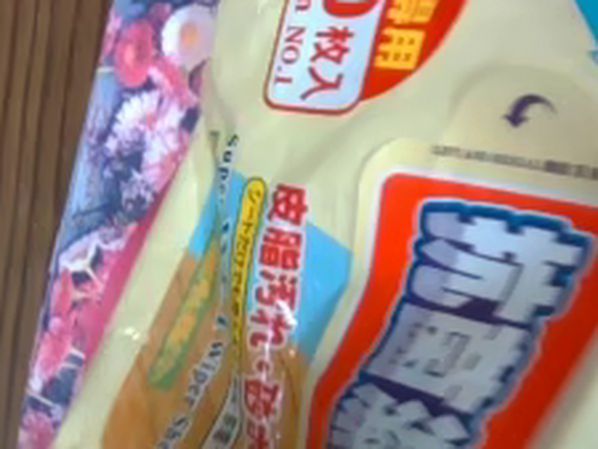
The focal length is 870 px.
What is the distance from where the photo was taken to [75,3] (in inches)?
10.55

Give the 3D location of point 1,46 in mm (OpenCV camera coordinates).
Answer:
(-95, -57, 271)

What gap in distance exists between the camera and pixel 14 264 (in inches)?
10.17

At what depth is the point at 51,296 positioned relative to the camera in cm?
19.4

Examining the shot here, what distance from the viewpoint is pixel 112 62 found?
19.5cm

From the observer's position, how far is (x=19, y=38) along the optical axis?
27.0 centimetres

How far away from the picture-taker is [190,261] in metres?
0.176

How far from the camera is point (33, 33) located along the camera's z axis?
27.0 centimetres

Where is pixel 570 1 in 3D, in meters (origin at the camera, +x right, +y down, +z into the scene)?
(0.040, -0.033, 0.141)

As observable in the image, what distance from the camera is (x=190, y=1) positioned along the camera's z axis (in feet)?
0.632

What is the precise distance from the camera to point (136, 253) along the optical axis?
0.187m

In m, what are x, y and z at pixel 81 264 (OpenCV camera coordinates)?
(-0.050, 0.009, 0.192)
